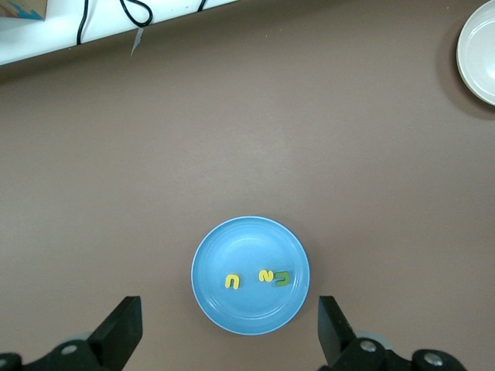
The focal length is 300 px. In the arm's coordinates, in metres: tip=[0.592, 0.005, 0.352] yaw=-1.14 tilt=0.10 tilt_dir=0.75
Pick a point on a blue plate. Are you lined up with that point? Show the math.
Blue plate: pixel (248, 243)
Going straight down, the gripper lands at: (251, 227)
Offset right in the image ≈ -0.006 m
Offset up in the image ≈ -0.027 m
Image right, in the arm's axes = (cos(yaw), sin(yaw)) = (cos(-1.14), sin(-1.14)) = (0.418, -0.909)
Image up, in the arm's axes = (-sin(yaw), cos(yaw)) = (0.909, 0.418)
Move = offset right · image right + offset up · image up = -0.006 · (0.418, -0.909) + (-0.027) · (0.909, 0.418) = (-0.027, -0.006) m
Target = tip + move = (0.592, 0.005) + (-0.027, -0.006) = (0.565, -0.001) m
Distance to move = √((-0.027)² + (-0.006)²) = 0.028 m
Lined up (within 0.02 m)? 0.028 ≥ 0.02, so no
